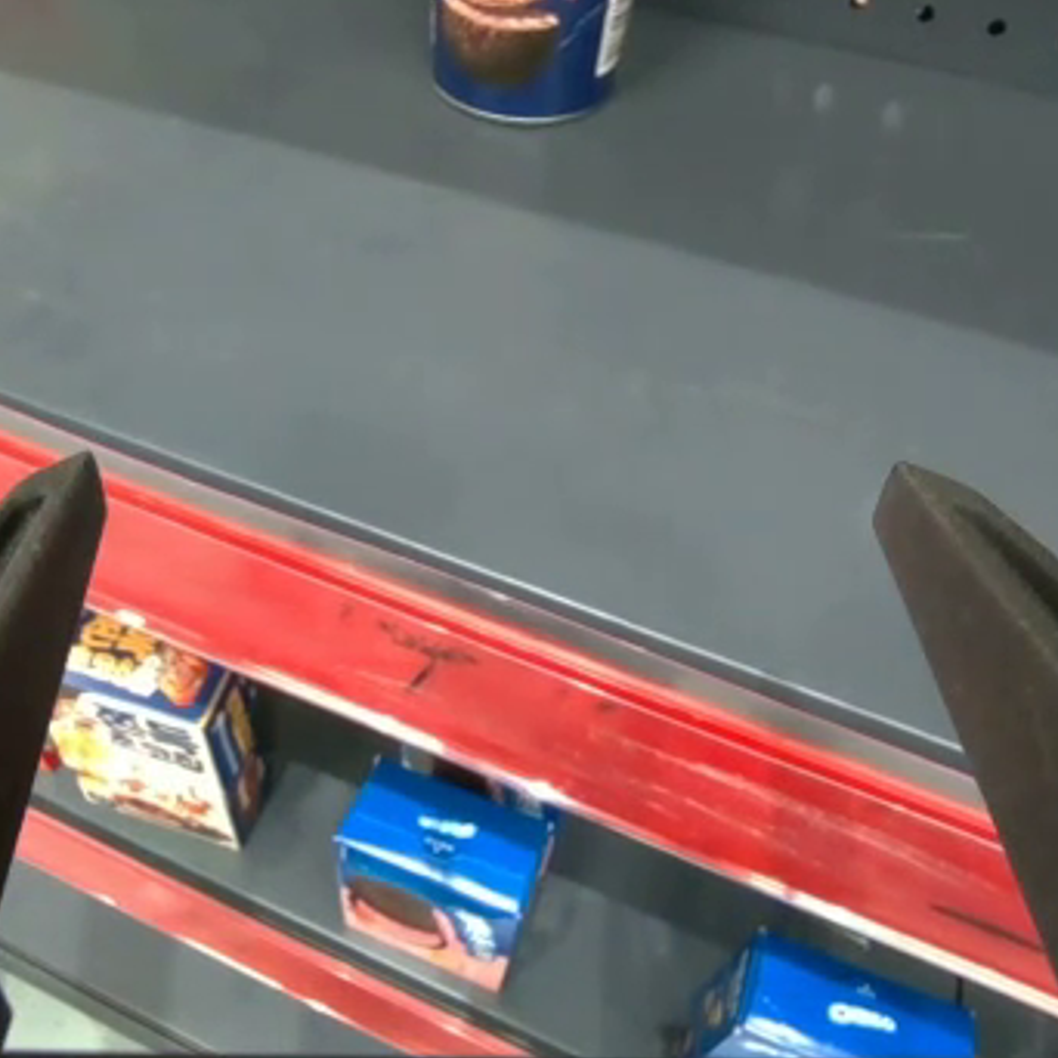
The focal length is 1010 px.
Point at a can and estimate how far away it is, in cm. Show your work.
Pixel: (533, 29)
Edges: (431, 44), (620, 44)
Size in pixels = 620 − 431 = 189 px
Real size ≈ 7.1 cm
Depth = focal length × real size / size in pixels = 1010 × 7.1 / 189 = 37.9 cm
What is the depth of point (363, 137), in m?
0.362
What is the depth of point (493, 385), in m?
0.294
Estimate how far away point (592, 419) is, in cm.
28.8
